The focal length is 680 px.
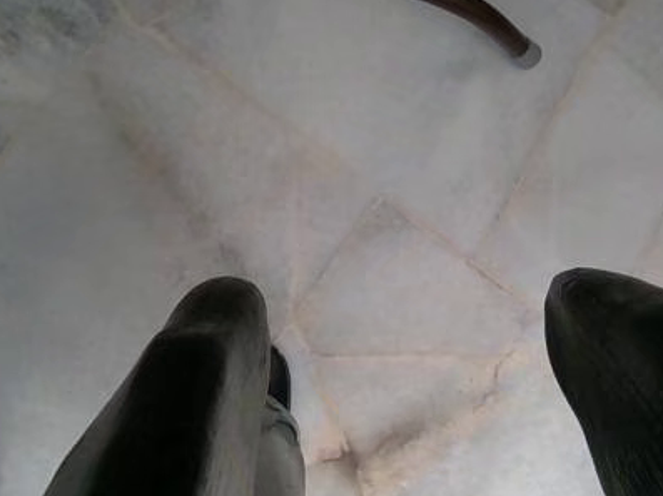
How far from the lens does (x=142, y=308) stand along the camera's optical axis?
623 millimetres

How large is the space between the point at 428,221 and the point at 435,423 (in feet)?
0.631

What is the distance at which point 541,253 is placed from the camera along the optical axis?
656mm

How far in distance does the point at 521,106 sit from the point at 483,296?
7.61 inches

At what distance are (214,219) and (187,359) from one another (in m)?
0.570

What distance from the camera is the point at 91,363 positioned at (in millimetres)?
617

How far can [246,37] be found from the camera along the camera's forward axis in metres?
0.648

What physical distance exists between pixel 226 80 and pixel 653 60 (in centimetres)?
43.3

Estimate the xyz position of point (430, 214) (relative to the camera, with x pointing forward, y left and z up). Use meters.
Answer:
(0.650, -0.096, 0.032)

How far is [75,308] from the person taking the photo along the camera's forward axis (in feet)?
2.030

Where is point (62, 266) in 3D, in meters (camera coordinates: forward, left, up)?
(0.620, 0.247, -0.017)

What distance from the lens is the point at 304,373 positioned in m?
0.630

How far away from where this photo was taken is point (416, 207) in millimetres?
649

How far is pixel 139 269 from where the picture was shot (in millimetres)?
625

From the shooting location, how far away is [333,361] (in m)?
0.633

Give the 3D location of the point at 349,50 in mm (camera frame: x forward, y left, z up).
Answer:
(655, -18, 192)

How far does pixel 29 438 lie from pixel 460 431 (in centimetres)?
39.6

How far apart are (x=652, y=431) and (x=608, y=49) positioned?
2.278 feet
